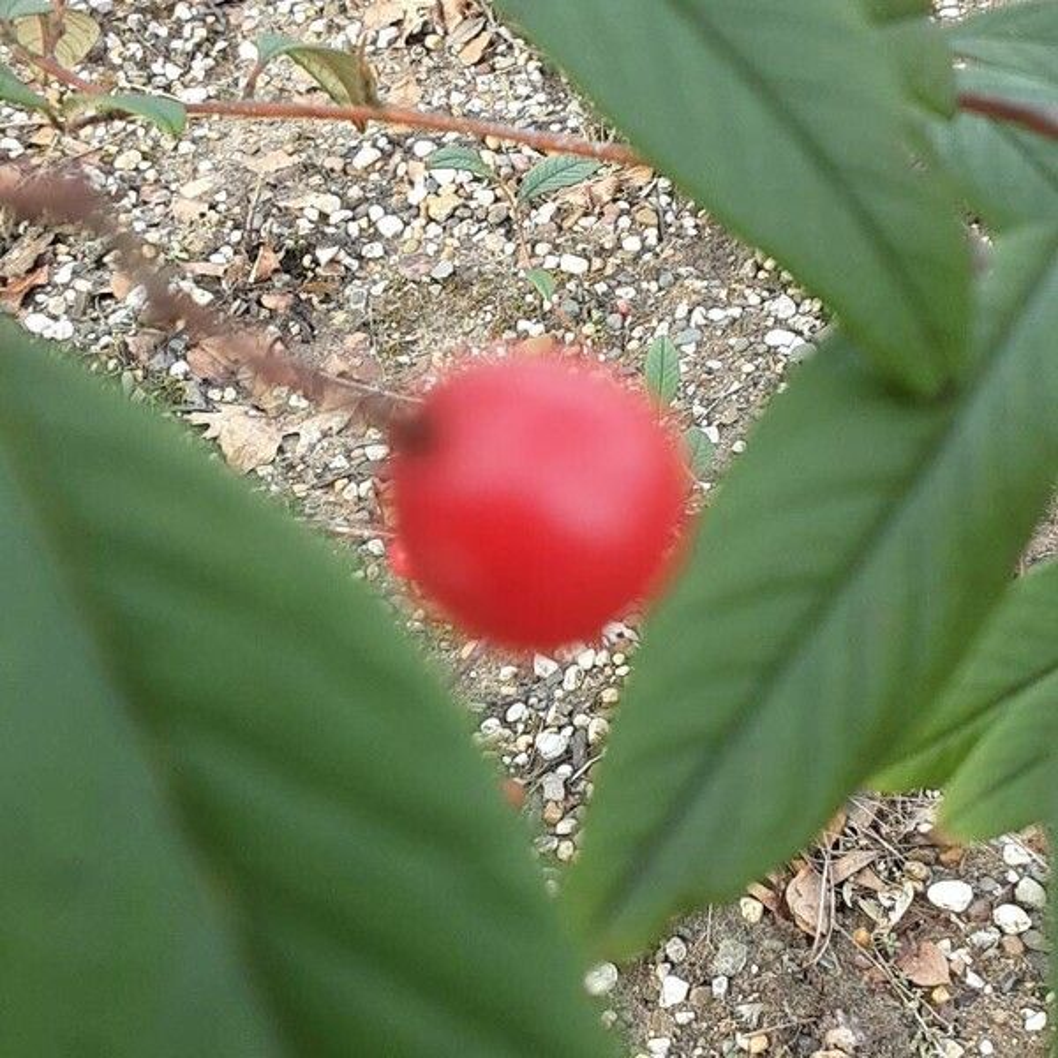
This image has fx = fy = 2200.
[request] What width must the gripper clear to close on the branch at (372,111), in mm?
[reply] ~4 millimetres.
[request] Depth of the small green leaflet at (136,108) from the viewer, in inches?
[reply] ~20.5 inches.
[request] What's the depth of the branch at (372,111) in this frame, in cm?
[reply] ~48.5 centimetres.
